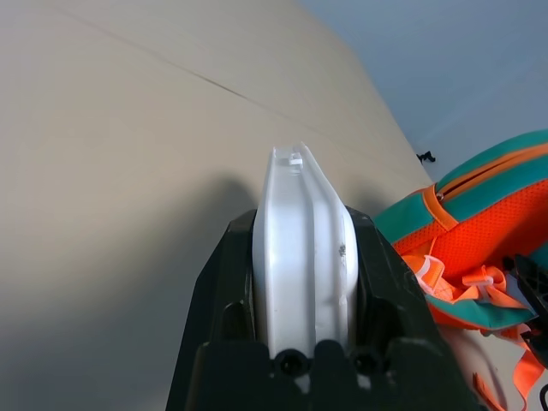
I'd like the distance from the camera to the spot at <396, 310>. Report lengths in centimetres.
About 7.4 centimeters.
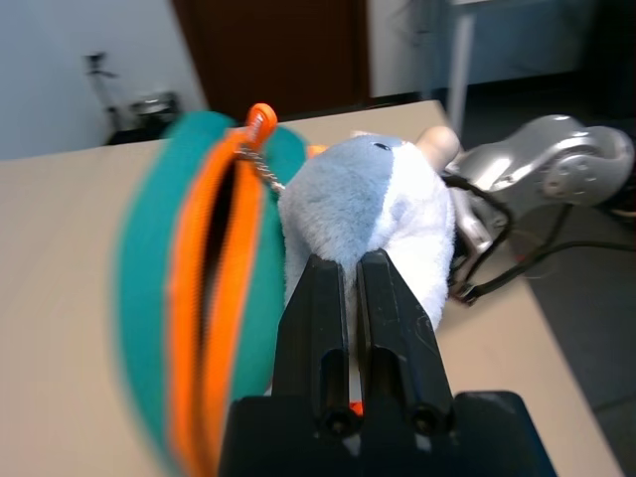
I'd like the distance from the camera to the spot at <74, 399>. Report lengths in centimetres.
About 35.5 centimeters.
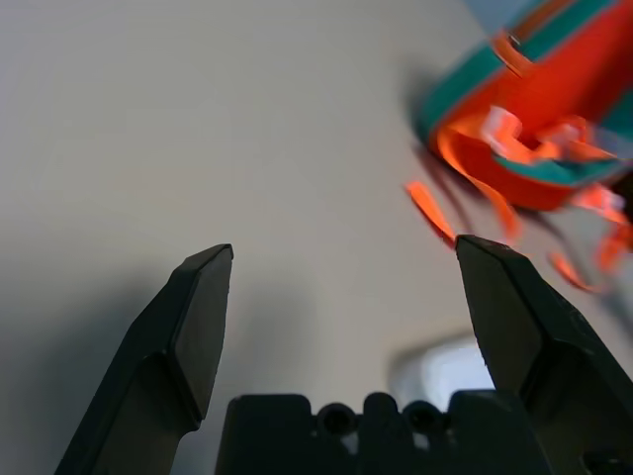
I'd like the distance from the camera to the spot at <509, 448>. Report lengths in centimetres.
About 5.4 centimeters.
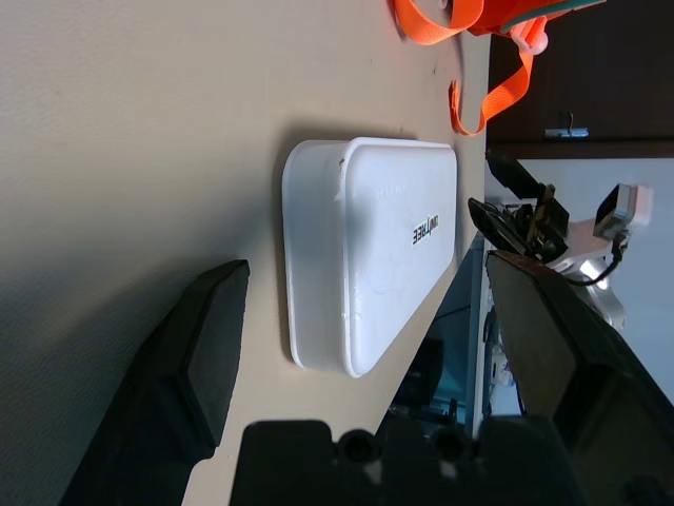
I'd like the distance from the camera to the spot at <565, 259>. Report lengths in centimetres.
About 42.3 centimeters.
